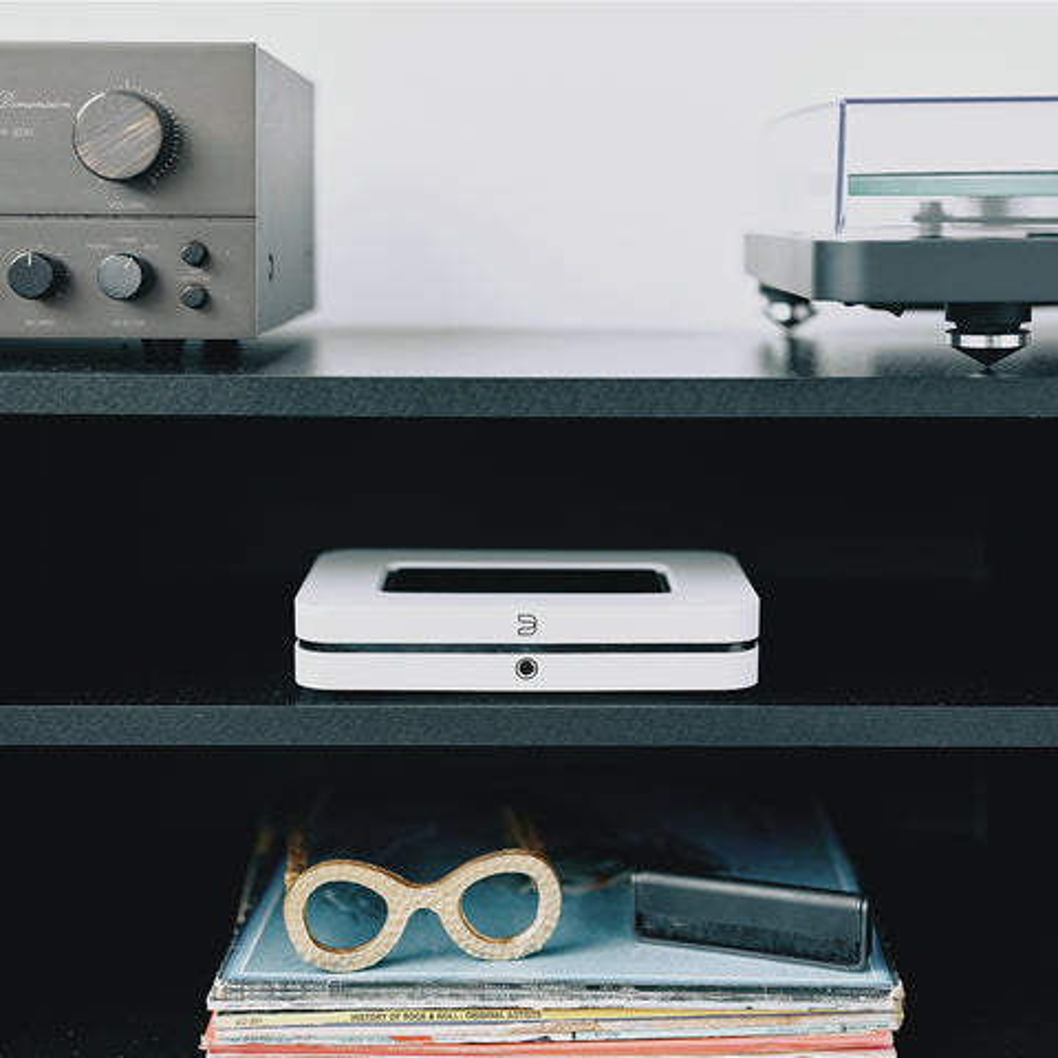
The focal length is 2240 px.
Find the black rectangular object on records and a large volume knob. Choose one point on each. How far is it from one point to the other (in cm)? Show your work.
Black rectangular object on records: at (754, 918), depth ≈ 111.9 cm
Large volume knob: at (120, 135), depth ≈ 102.7 cm
Offset in the image plane ≈ 48.1 cm
Depth offset = 111.9 - 102.7 = 9.2 cm
Total distance = √(offset in the image plane² + depth offset²) = √(48.1² + 9.2²) = 49.0 cm
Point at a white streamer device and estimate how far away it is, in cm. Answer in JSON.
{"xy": [527, 620], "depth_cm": 105.2}
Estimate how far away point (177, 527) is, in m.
1.375
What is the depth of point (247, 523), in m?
1.376
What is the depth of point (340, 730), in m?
1.036
